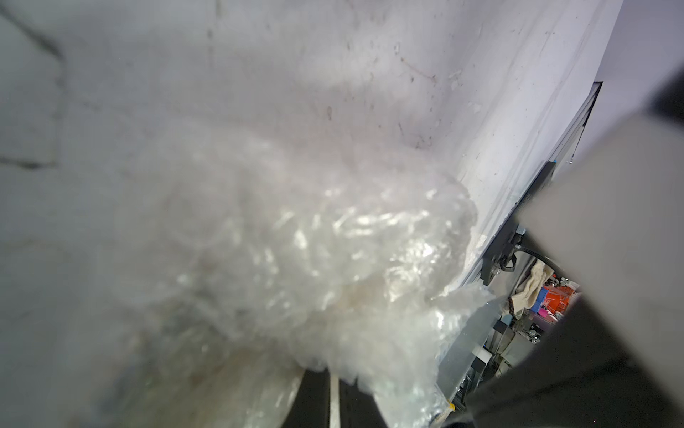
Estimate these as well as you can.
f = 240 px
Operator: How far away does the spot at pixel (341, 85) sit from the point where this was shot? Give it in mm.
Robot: Around 68 mm
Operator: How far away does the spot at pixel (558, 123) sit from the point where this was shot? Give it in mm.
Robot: Around 271 mm
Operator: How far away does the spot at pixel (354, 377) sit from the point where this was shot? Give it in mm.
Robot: Around 70 mm
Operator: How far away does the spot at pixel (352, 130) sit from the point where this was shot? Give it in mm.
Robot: Around 77 mm
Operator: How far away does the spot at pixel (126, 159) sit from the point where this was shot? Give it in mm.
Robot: Around 48 mm
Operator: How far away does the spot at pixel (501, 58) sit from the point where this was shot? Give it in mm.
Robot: Around 121 mm
